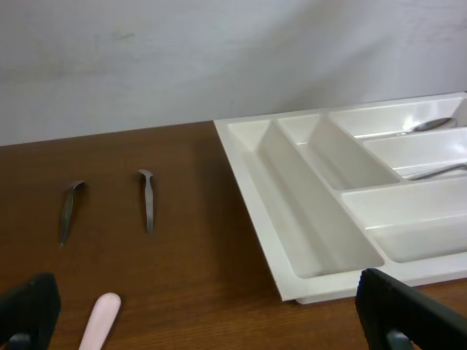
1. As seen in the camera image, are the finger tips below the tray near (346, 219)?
Yes.
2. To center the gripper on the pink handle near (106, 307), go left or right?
Left.
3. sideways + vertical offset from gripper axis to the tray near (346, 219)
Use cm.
It's 13.0 cm right and 9.7 cm down.
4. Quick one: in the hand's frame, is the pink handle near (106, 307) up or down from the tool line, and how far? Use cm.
You'd move 15.2 cm down.
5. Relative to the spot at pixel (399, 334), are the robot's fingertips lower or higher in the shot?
In the shot, the robot's fingertips appear higher than the spot at pixel (399, 334).
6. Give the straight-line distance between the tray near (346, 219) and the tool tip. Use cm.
24.3 cm away.
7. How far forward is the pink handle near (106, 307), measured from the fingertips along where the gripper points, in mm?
125 mm.
